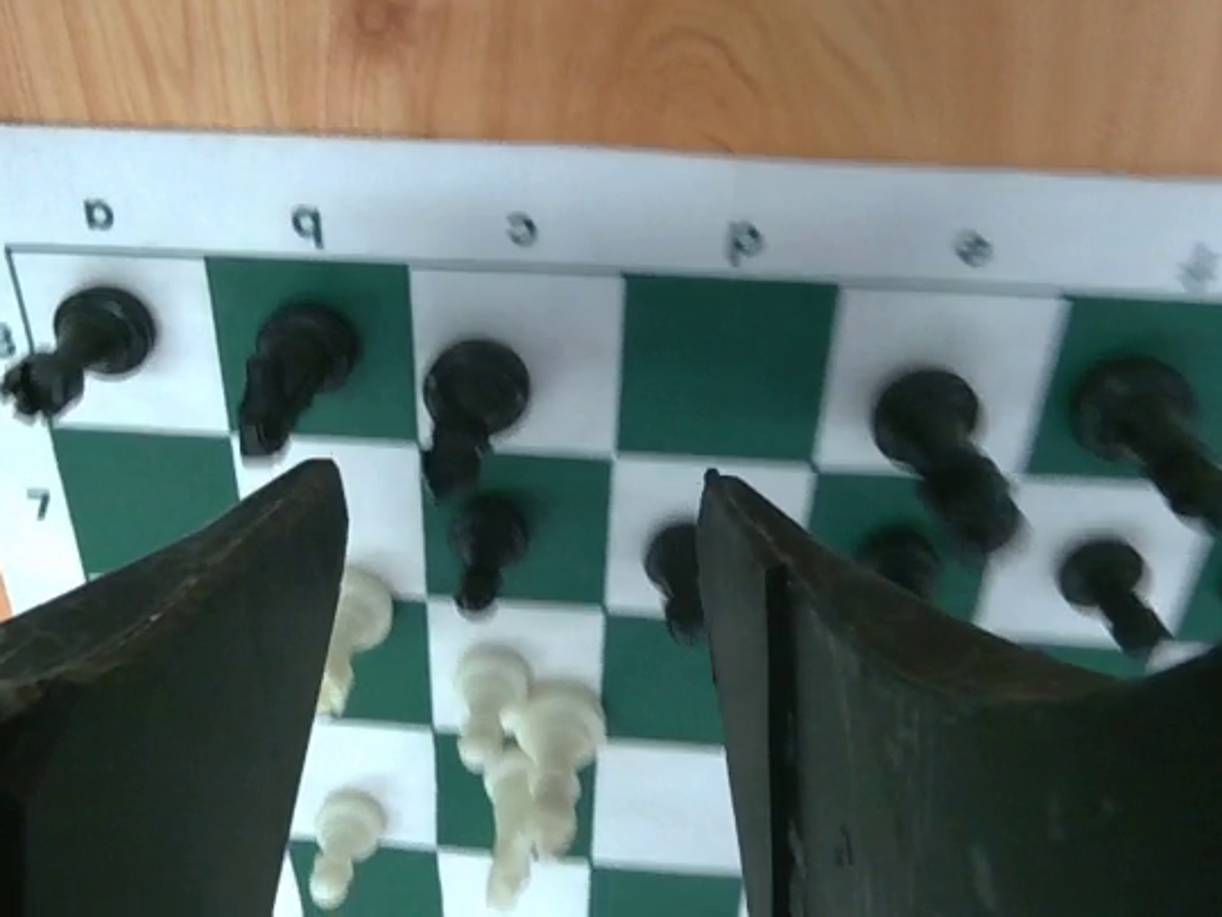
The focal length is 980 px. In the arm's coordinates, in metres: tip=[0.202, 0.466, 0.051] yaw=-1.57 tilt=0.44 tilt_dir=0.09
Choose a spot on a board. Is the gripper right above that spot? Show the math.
Board: pixel (709, 293)
Where the gripper would land: (531, 402)
Offset right in the picture ≈ 0.031 m
Offset up in the picture ≈ 0.020 m
Picture right, in the arm's axes = (cos(yaw), sin(yaw)) = (cos(-1.57), sin(-1.57)) = (0.001, -1.000)
Picture up, in the arm's axes = (-sin(yaw), cos(yaw)) = (1.000, 0.001)
Move = offset right × picture right + offset up × picture up = 0.031 × (0.001, -1.000) + 0.020 × (1.000, 0.001) = (0.020, -0.031) m
Target = tip + move = (0.202, 0.466) + (0.020, -0.031) = (0.222, 0.435) m
Length of the move = √(0.020² + (-0.031)²) = 0.037 m
Lined up (within 0.02 m)? 0.037 ≥ 0.02, so no
